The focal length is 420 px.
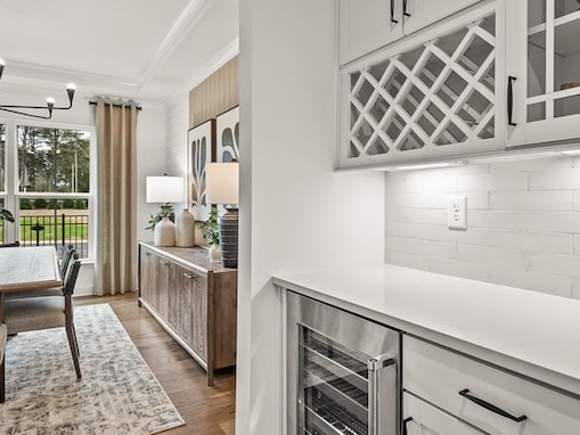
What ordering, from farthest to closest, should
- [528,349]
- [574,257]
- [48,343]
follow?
[48,343] → [574,257] → [528,349]

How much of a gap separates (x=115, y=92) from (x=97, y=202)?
138cm

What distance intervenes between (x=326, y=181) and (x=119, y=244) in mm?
4308

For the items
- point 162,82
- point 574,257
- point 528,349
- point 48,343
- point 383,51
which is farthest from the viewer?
point 162,82

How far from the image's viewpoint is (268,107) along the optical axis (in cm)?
168

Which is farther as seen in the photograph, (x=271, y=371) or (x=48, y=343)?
(x=48, y=343)

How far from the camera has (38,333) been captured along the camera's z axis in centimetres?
369

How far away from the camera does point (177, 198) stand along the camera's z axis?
16.1ft

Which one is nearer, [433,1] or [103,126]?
[433,1]

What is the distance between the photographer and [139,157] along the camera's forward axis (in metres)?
5.66

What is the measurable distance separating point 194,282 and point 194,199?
1852mm

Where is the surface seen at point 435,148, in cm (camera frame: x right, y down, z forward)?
(48, -23, 138)

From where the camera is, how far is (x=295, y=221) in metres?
1.75

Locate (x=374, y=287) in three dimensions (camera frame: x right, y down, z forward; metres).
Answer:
(0.30, 0.25, 1.49)

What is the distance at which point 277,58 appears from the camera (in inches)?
66.6

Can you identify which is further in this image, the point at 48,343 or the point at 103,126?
the point at 103,126

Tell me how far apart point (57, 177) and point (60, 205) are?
0.36m

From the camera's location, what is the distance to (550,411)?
818 mm

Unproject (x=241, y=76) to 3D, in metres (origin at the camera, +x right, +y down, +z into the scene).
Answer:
(-0.20, -0.57, 1.71)

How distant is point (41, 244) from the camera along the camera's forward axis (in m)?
5.29

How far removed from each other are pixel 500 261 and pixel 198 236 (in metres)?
3.34

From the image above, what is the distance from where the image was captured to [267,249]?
1698 millimetres

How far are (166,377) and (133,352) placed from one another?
57 centimetres
